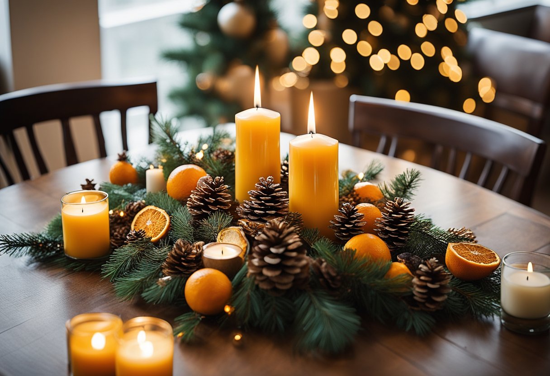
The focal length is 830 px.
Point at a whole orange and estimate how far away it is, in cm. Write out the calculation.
Location: (369, 246)
Edge pixels: (348, 240), (391, 255)
Size in pixels = √((391 - 348)² + (255 - 240)²) = 46 px
Actual size ≈ 6.2 cm
Distance from the camera = focal length × actual size / size in pixels = 830 × 6.2 / 46 = 111.9 cm
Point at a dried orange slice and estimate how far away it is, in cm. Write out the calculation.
Location: (471, 260)
Edge pixels: (445, 257), (499, 264)
Size in pixels = √((499 - 445)² + (264 - 257)²) = 54 px
Actual size ≈ 7.6 cm
Distance from the camera = focal length × actual size / size in pixels = 830 × 7.6 / 54 = 116.8 cm
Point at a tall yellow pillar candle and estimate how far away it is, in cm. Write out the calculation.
Location: (315, 177)
Edge pixels: (311, 94), (322, 235)
Size in pixels = √((322 - 311)² + (235 - 94)²) = 141 px
Actual size ≈ 20.1 cm
Distance from the camera = focal length × actual size / size in pixels = 830 × 20.1 / 141 = 118.3 cm
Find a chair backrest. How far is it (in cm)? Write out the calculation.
Location: (453, 139)
Edge pixels: (349, 108), (539, 167)
Size in pixels = √((539 - 349)² + (167 - 108)²) = 199 px
Actual size ≈ 40.9 cm
Distance from the camera = focal length × actual size / size in pixels = 830 × 40.9 / 199 = 170.6 cm
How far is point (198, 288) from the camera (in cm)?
106.2
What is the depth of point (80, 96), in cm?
182.5
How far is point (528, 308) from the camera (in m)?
1.057
